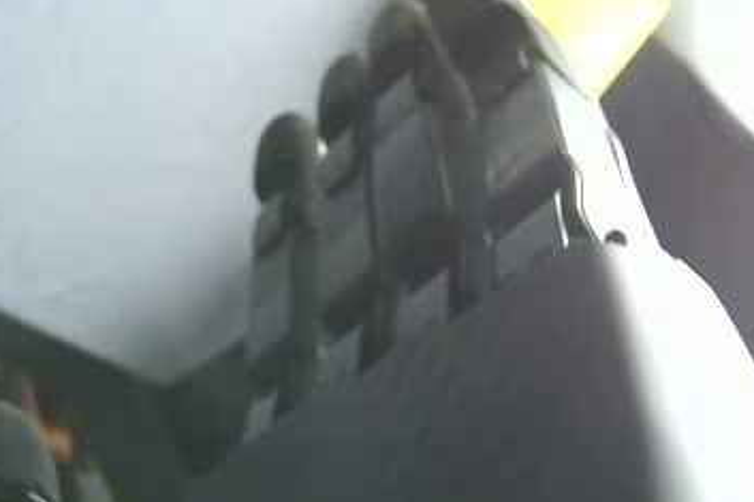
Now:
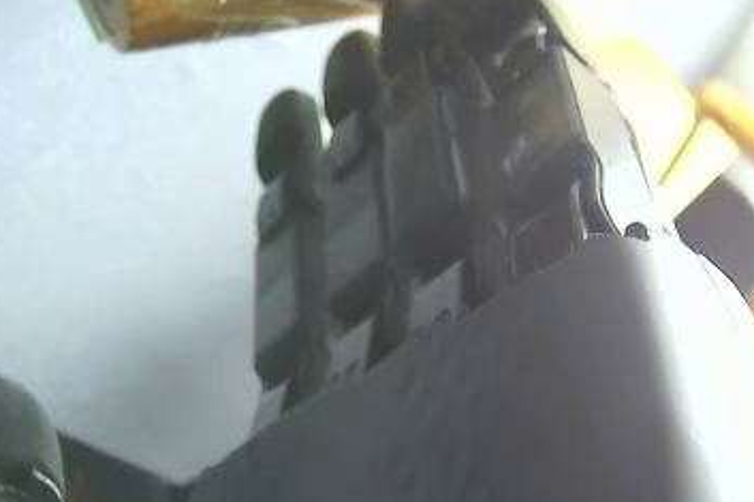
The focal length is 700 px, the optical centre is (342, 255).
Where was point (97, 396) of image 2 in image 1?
[70, 289]
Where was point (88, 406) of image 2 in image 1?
[64, 302]
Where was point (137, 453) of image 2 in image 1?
[118, 351]
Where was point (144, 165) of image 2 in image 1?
[86, 33]
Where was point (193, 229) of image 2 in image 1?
[144, 106]
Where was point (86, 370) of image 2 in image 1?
[56, 261]
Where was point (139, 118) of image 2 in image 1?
out of view
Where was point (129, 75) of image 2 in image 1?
out of view
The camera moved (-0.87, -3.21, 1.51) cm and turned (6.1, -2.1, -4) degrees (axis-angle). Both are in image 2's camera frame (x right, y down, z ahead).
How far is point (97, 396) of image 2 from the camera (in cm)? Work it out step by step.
Same point in image 1: (70, 289)
Lens distortion: small
With the camera's turn undone = (70, 289) rotated by (-6.1, 2.1, 4) degrees = (92, 345)
Parallax in y = 345 - 396 = -51 px
Pixels from centre = 345 - 255 = 90 px
Depth = (focal length * move down - pixels from centre * move ahead) / parallax = (700 * (-3.21) - 90 * 1.51) / (-51) = (-2247 - 135.9) / (-51) = -2382.9 / (-51) = 46.7 cm
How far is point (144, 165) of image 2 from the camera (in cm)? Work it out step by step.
Same point in image 1: (86, 33)
Lens distortion: small
With the camera's turn undone = (86, 33) rotated by (-6.1, 2.1, 4) degrees = (134, 99)
Parallax in y = 99 - 165 = -66 px
Pixels from centre = 99 - 255 = -156 px
Depth = (focal length * move down - pixels from centre * move ahead) / parallax = (700 * (-3.21) - (-156) * 1.51) / (-66) = (-2247 - (-235.56)) / (-66) = -2011.44 / (-66) = 30.5 cm
